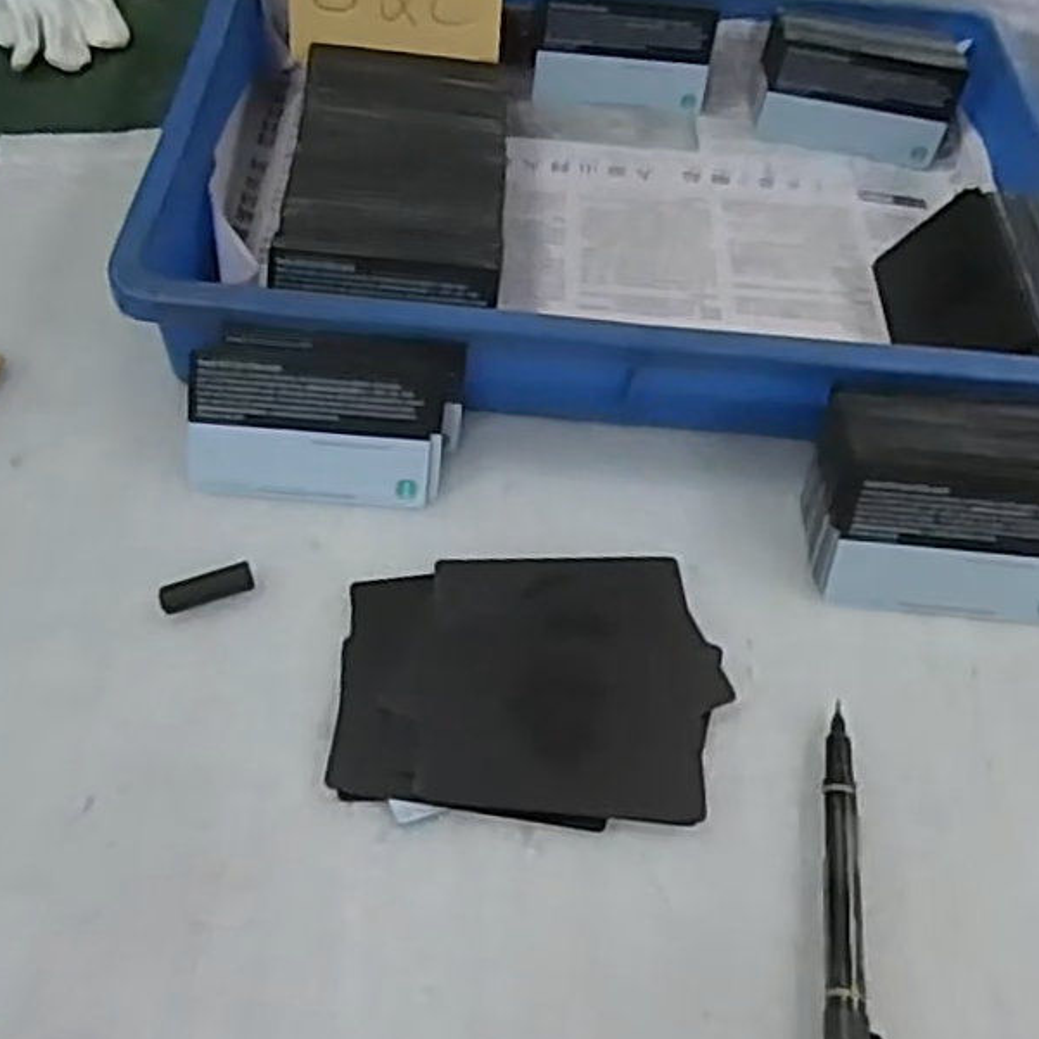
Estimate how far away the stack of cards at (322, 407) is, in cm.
38.8
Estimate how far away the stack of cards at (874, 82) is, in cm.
52.1
